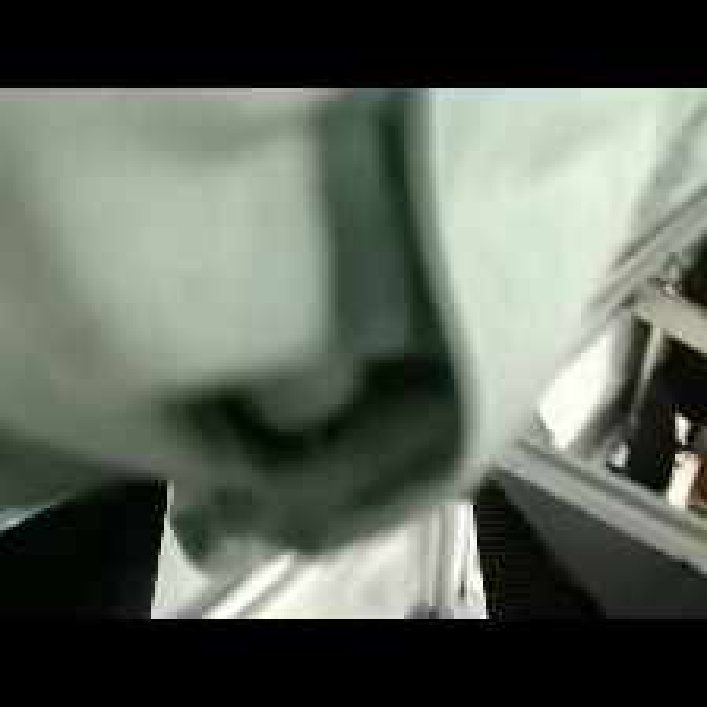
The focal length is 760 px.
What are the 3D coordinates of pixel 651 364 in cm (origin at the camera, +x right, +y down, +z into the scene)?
(23.1, -0.1, 54.3)

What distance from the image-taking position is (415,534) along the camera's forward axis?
34.7 cm

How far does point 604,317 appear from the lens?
0.43 metres

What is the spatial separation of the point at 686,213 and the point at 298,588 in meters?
0.36

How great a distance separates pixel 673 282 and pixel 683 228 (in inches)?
1.51

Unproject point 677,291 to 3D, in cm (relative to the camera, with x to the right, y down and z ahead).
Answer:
(23.4, -5.0, 51.0)

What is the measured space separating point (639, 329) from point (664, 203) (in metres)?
0.08

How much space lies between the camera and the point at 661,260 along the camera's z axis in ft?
1.57

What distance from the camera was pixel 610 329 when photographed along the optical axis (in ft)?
1.48

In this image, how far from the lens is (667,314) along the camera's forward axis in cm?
49.4

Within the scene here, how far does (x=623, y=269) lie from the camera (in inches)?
17.32

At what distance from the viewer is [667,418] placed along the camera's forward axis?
57.6cm

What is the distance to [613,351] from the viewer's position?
472 millimetres

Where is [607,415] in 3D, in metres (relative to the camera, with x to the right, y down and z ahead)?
(0.190, 0.034, 0.519)

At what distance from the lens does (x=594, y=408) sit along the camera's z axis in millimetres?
491
